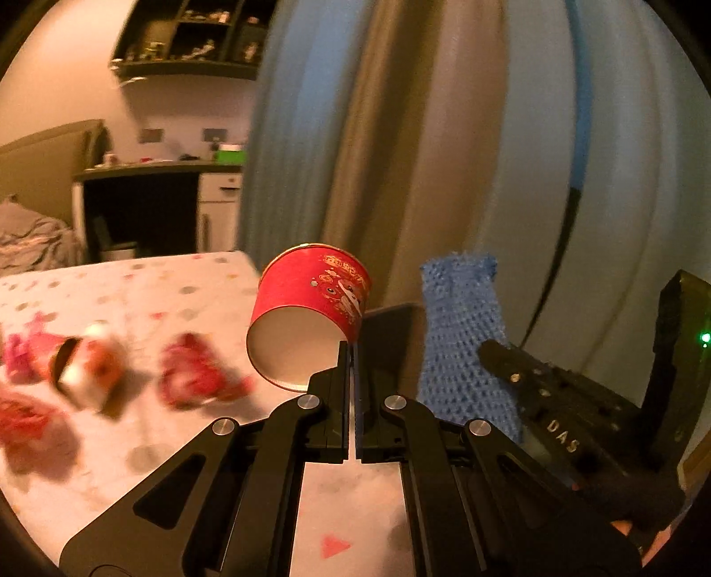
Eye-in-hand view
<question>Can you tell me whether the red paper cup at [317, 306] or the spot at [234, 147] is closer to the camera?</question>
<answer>the red paper cup at [317, 306]</answer>
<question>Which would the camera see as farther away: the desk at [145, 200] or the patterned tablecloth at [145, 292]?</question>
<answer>the desk</answer>
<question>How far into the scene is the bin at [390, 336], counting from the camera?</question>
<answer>0.450 meters</answer>
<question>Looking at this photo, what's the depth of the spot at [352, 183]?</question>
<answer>0.441 meters</answer>
